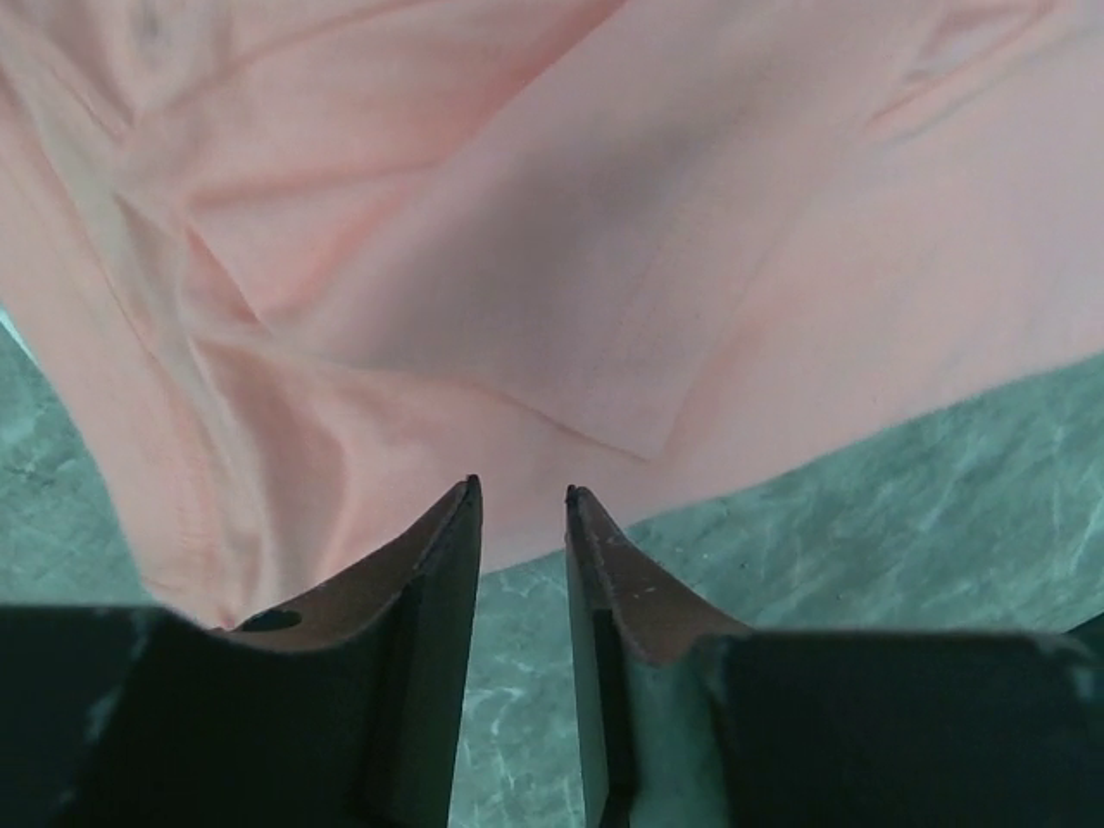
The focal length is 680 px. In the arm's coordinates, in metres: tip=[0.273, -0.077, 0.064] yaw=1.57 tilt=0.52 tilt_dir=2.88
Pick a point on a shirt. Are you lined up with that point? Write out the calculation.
Shirt: at (570, 259)
Spot straight below the gripper: (504, 409)
Error right in the picture ~ 0.019 m
Error up in the picture ~ 0.043 m
Picture right, in the arm's axes = (cos(yaw), sin(yaw)) = (cos(1.57), sin(1.57)) = (0.001, 1.000)
Picture up, in the arm's axes = (-sin(yaw), cos(yaw)) = (-1.000, 0.001)
Move = error right * picture right + error up * picture up = 0.019 * (0.001, 1.000) + 0.043 * (-1.000, 0.001) = (-0.043, 0.019) m
New position = tip + move = (0.273, -0.077) + (-0.043, 0.019) = (0.230, -0.058) m
Distance to move = sqrt((-0.043)**2 + 0.019**2) = 0.047 m
Lined up (within 0.02 m)? 0.047 >= 0.02, so no
